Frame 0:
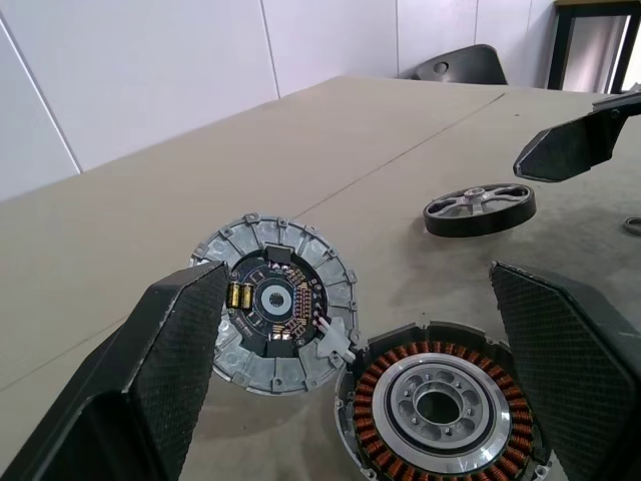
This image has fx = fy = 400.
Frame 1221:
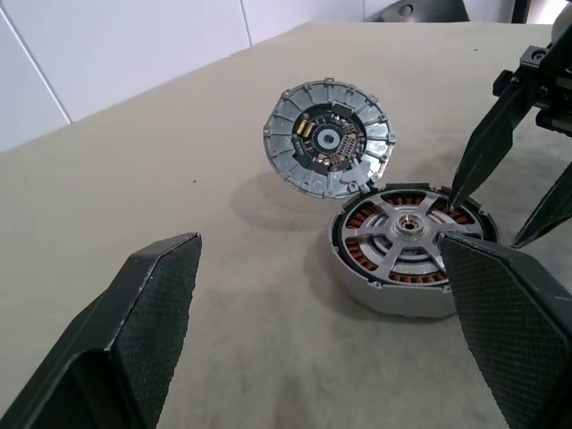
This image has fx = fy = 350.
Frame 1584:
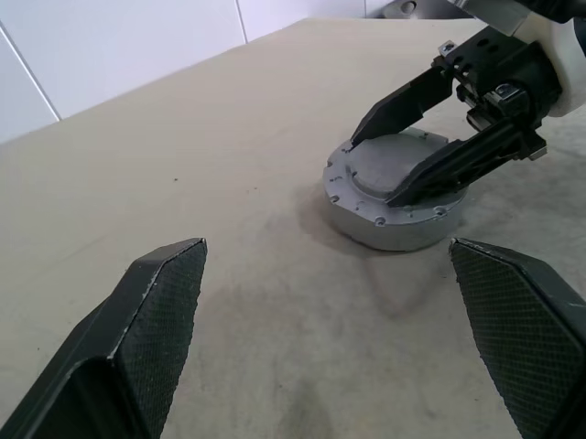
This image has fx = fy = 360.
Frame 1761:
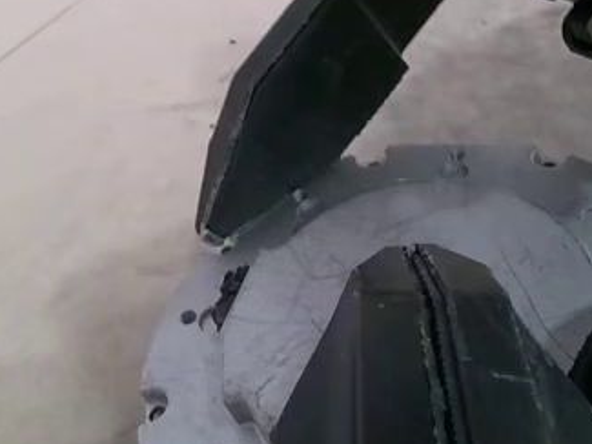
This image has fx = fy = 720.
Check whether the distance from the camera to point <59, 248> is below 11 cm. No.
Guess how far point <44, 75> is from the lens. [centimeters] 25.2
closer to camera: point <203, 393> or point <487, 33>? point <203, 393>
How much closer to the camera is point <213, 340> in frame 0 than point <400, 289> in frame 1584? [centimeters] 10.1
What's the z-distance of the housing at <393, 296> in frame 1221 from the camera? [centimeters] 17.3
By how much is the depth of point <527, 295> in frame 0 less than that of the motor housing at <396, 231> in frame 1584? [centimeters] 11.7
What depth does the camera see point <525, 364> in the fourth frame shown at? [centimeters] 6.9
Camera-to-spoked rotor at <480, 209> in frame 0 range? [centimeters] 23.7
